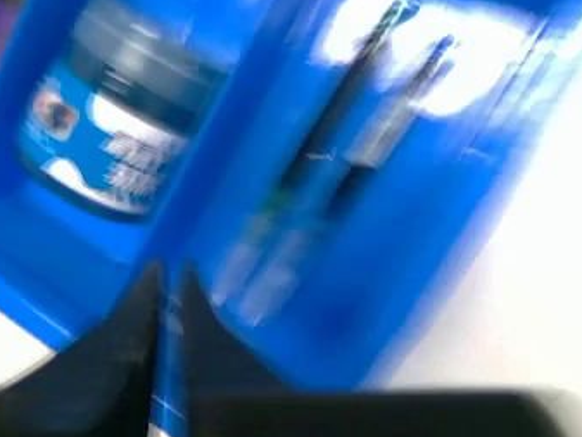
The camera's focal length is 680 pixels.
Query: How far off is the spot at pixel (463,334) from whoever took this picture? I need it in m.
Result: 0.290 meters.
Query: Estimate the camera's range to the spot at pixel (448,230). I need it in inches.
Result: 8.1 inches.
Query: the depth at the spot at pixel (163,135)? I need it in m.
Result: 0.244 meters.
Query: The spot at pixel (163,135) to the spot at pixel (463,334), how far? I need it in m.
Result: 0.147 meters.
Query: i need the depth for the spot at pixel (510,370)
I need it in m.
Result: 0.288 meters.
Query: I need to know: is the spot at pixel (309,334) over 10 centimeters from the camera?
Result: Yes.
